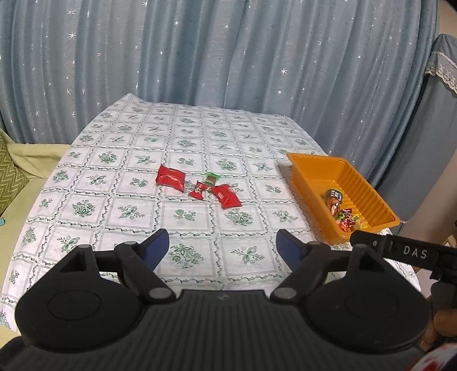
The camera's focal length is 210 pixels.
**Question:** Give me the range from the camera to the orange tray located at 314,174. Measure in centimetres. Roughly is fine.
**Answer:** roughly 55 centimetres

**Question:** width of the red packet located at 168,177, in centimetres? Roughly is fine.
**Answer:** roughly 4 centimetres

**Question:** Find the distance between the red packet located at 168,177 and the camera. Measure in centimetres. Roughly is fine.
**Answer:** roughly 43 centimetres

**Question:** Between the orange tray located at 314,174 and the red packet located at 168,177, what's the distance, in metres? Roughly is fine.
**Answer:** roughly 0.38 metres

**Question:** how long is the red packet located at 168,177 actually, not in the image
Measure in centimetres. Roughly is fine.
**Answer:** roughly 6 centimetres

